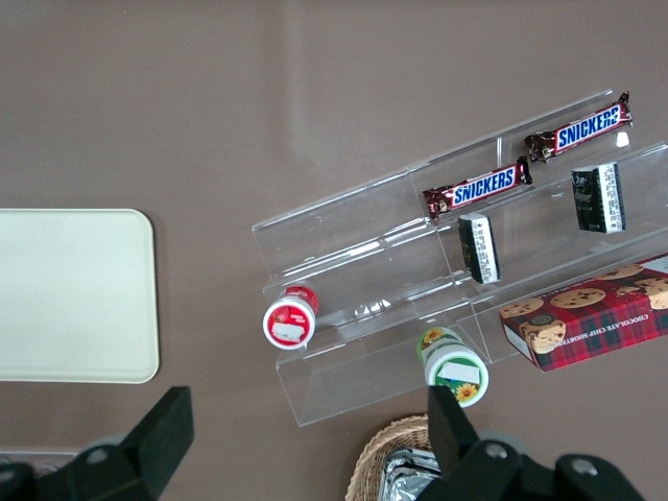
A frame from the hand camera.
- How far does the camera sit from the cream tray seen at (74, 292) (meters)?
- around 0.597 meters
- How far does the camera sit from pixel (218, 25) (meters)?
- around 0.539 meters
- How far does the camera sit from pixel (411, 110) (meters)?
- around 0.542 meters
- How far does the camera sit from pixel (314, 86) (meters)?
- around 0.543 meters
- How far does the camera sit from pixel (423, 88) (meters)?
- around 0.538 meters
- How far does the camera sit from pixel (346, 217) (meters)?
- around 0.560 meters
